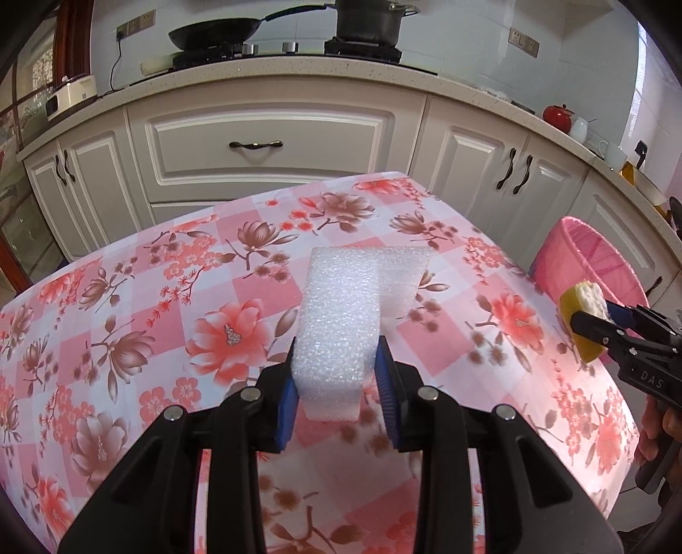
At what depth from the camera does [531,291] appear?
0.276 metres

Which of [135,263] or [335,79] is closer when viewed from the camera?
[135,263]

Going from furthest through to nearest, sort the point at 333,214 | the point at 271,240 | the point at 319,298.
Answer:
the point at 333,214 > the point at 271,240 > the point at 319,298

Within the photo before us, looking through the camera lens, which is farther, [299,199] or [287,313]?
[299,199]

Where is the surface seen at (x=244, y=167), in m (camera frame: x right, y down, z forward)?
(-0.232, -0.277, 0.573)

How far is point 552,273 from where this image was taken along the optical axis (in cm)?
28.4

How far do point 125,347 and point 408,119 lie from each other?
2.040 ft

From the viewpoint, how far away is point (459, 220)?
0.364m

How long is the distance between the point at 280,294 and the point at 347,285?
12.2 centimetres

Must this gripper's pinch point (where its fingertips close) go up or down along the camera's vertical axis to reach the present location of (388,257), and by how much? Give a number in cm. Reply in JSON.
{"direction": "up", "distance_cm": 4.7}

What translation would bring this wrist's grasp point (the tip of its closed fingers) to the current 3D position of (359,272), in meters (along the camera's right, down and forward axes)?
(0.010, -0.038, 0.003)

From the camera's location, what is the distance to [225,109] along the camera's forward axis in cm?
45.6

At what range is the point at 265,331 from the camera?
0.208 m

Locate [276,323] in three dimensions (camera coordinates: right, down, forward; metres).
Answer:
(-0.053, 0.036, 0.215)

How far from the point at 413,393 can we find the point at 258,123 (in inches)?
23.59

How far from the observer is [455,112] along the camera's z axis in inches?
18.00

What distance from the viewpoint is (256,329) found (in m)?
0.209

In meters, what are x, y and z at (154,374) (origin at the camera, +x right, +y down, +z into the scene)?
(-0.150, 0.077, 0.165)

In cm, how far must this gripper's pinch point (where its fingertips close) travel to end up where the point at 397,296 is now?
5.0

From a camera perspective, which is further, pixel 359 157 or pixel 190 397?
pixel 359 157

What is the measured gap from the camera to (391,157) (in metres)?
0.559

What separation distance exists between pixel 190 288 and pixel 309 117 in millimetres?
450

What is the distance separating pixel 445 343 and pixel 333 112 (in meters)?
0.503

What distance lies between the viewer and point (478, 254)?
0.310 metres

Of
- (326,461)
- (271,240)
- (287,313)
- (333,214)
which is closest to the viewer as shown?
(326,461)

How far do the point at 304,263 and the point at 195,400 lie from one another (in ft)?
0.547

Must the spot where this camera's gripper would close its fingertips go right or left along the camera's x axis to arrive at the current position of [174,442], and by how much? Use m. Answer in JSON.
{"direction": "left", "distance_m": 0.045}
